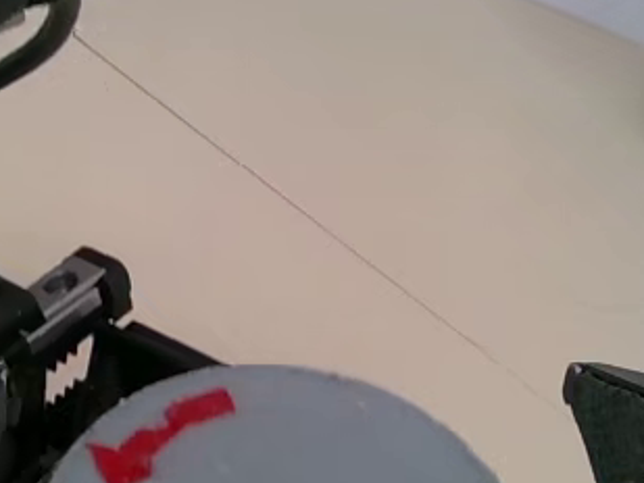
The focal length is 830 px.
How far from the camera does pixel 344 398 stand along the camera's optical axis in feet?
0.286

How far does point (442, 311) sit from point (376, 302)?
3.1 centimetres

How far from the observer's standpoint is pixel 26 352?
12.2 centimetres

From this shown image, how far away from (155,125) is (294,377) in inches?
17.36

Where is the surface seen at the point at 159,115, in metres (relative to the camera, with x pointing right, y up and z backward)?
(-0.103, 0.079, -0.521)

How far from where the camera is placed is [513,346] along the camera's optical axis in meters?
0.375

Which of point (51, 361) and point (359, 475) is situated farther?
point (51, 361)

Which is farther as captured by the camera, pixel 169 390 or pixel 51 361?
pixel 51 361

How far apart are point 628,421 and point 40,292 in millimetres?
90

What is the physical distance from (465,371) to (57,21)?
241 millimetres

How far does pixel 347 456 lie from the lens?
80 millimetres

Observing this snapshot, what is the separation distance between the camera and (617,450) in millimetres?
93

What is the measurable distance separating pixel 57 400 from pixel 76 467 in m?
0.068

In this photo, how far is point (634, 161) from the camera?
546 millimetres

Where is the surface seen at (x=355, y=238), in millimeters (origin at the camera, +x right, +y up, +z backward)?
(16, 1, -434)

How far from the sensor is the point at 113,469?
7.6 cm

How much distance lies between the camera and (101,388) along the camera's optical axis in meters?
0.140

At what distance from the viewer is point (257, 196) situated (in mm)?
456

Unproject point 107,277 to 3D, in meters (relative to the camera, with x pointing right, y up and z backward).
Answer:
(-0.037, -0.006, -0.139)
